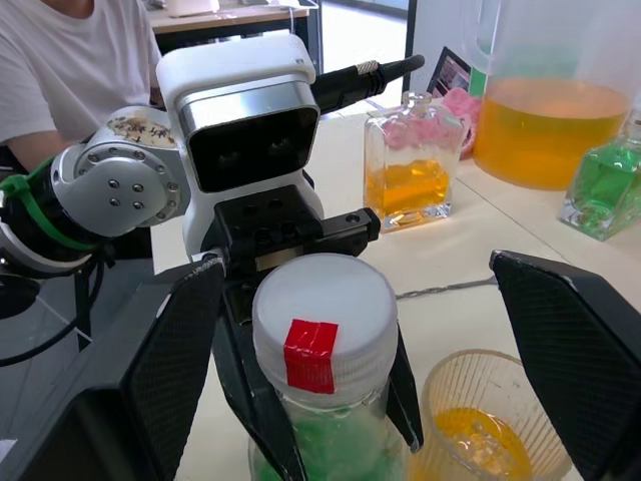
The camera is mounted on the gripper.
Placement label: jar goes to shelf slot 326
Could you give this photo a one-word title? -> Robotics
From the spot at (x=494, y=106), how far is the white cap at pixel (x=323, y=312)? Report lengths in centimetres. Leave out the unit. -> 51.1
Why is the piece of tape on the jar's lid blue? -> It's red, not blue.
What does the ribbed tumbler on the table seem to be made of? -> It seems to be made of clear glass or plastic.
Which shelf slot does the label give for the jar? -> Slot 326
